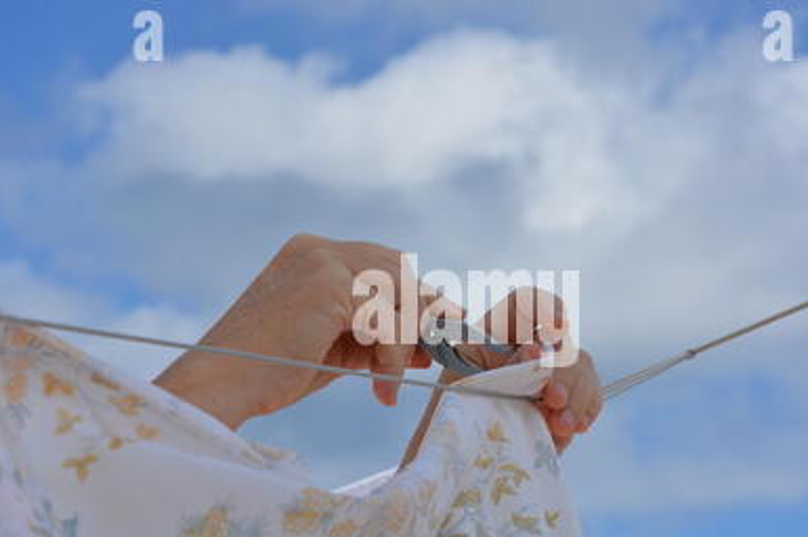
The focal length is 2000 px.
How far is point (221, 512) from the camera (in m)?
0.995
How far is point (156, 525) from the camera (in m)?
0.979
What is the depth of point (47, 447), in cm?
96.9
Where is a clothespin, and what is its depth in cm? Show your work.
Location: (454, 336)
Edge pixels: (420, 336), (511, 353)
Span in the image = √((511 - 420)² + (353 - 336)²) = 93 px
True span ≈ 5.5 cm
Depth = focal length × true span / span in the image = 2000 × 5.5 / 93 = 118.3 cm
